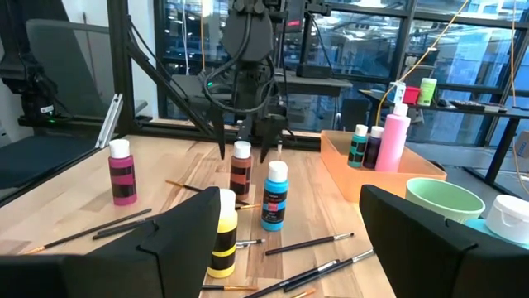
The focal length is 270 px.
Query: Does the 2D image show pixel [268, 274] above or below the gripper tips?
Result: Below
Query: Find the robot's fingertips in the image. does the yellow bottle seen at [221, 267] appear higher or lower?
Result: Lower
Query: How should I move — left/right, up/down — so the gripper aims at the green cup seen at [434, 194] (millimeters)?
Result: Right: 207 mm; down: 124 mm
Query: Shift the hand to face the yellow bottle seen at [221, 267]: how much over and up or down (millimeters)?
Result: Left: 65 mm; down: 173 mm
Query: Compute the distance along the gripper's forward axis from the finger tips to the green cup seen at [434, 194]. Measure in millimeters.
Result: 213 mm
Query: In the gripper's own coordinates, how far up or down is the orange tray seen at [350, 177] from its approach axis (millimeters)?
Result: Down: 158 mm
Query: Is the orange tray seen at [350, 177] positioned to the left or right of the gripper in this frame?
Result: Right
